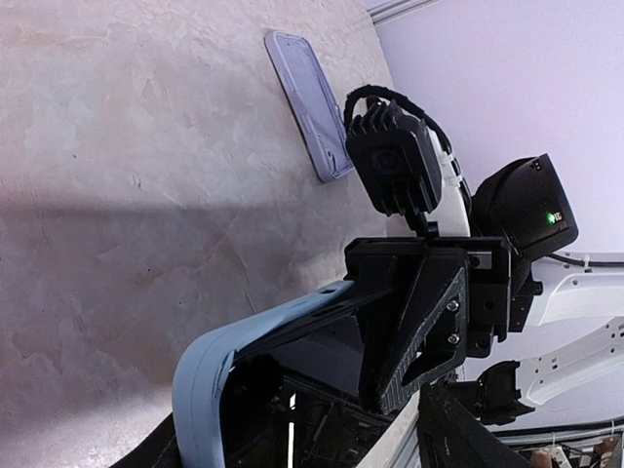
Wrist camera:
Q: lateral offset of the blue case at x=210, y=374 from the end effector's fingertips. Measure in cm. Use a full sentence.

Measured sideways from the fingers, the position of the blue case at x=210, y=374 is 2.4 cm left.

